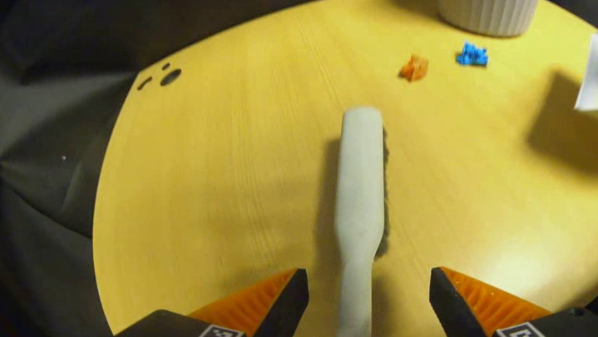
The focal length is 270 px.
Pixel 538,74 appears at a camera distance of 236 mm.
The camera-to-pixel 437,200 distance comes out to 212 mm.
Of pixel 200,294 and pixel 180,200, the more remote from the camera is pixel 180,200.
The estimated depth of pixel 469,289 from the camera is 98 mm.
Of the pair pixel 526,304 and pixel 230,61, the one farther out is pixel 230,61.
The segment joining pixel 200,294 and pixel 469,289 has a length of 240 mm.
